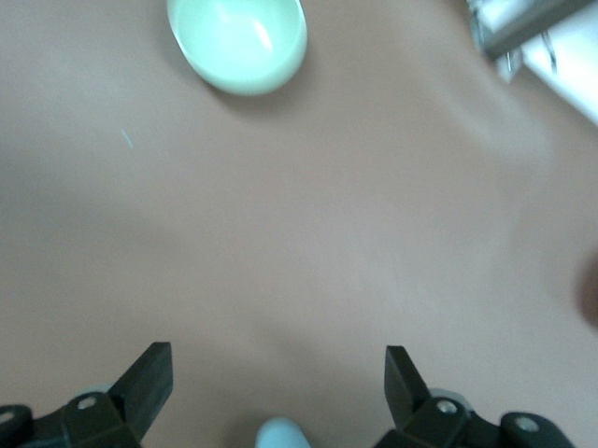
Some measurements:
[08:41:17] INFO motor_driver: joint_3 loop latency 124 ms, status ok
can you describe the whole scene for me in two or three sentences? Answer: a smooth beige surface fills most of the view, with a shiny mint green bowl near the top and part of a metal and whitish object in the upper right corner. two black gripper fingers reach in from the bottom, with a rounded pale blue thing between them. a dark brownish round shape is cut off at the right edge.
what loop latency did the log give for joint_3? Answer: 124 ms
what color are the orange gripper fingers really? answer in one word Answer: black
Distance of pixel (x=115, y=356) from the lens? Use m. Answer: 0.407
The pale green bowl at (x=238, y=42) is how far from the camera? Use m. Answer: 0.409
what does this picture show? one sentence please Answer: it's a view from a gripper with two black fingers over a plain beige surface, with a mint green bowl and a few partly visible objects around the edges.
